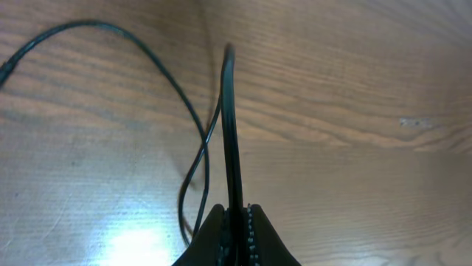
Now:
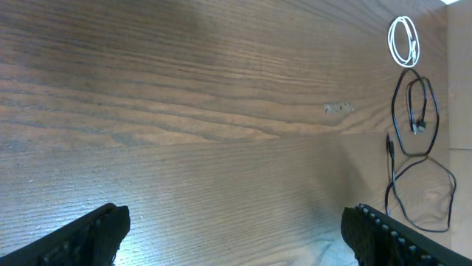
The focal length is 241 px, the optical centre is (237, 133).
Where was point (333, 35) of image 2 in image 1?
[419, 46]
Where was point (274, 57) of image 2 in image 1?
[356, 65]
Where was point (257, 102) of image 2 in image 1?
[335, 108]
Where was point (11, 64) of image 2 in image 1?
[141, 56]
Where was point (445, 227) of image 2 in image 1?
out of view
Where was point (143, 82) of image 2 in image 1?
[238, 80]
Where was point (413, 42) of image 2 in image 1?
out of view
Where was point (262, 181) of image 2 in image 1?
[329, 186]
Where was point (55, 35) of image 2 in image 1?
[175, 33]
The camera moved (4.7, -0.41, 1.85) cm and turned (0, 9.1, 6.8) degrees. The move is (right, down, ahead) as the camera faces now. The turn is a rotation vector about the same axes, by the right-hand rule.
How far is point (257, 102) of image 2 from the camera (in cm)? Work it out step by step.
Match in image 1: (335, 108)
Lens distortion: small
With the camera's turn undone = (335, 108) rotated by (0, -9.1, -6.8) degrees = (289, 101)
Parallax in x = 289 − 257 = 32 px
Pixels from centre = 289 − 237 = 52 px
Depth = (focal length × move right − pixels from centre × move ahead) ÷ parallax = (241 × 4.7 − 52 × 1.85) ÷ 32 = (1132.7 − 96.2) ÷ 32 = 1036.5 ÷ 32 = 32.4 cm
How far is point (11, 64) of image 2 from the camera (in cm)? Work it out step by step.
Match in image 1: (141, 56)
Lens distortion: small
With the camera's turn undone = (141, 56) rotated by (0, -9.1, -6.8) degrees = (84, 65)
Parallax in x = 84 − 11 = 73 px
Pixels from centre = 84 − 237 = -153 px
Depth = (focal length × move right − pixels from centre × move ahead) ÷ parallax = (241 × 4.7 − (-153) × 1.85) ÷ 73 = (1132.7 − (-283.05)) ÷ 73 = 1415.75 ÷ 73 = 19.4 cm
